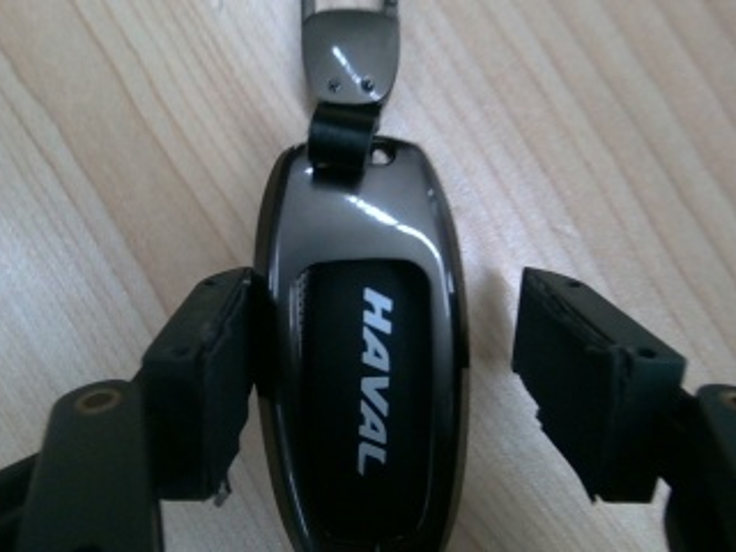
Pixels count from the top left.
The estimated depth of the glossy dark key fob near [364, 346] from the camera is 96 mm.
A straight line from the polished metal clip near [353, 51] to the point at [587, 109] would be 56 mm long.
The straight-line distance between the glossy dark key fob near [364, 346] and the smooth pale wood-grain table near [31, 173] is 83 mm.
